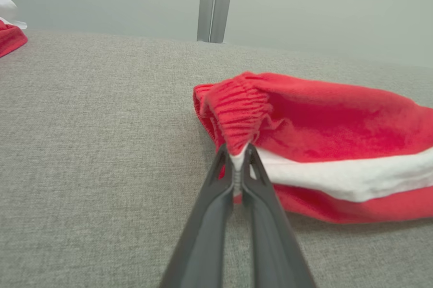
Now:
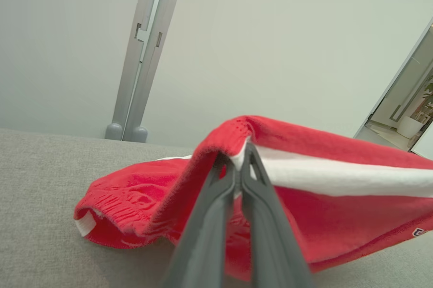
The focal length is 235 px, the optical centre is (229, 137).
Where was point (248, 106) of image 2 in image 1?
[342, 7]
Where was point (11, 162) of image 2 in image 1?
[123, 52]
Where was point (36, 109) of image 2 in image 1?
[130, 32]
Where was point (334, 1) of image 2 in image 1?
out of view
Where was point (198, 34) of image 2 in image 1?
out of view
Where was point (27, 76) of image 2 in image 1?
out of view
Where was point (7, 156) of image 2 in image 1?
[118, 47]
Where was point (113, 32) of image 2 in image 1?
out of view
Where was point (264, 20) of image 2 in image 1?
out of view
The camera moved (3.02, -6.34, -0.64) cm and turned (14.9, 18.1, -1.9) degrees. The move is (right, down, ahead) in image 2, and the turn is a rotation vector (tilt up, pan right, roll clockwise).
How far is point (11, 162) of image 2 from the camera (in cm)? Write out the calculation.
In image 1: (123, 52)
Lens distortion: too large to triangulate
Depth ≈ 23.5 cm
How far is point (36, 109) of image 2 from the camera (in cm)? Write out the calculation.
In image 1: (130, 32)
Lens distortion: too large to triangulate
Depth ≈ 53.4 cm
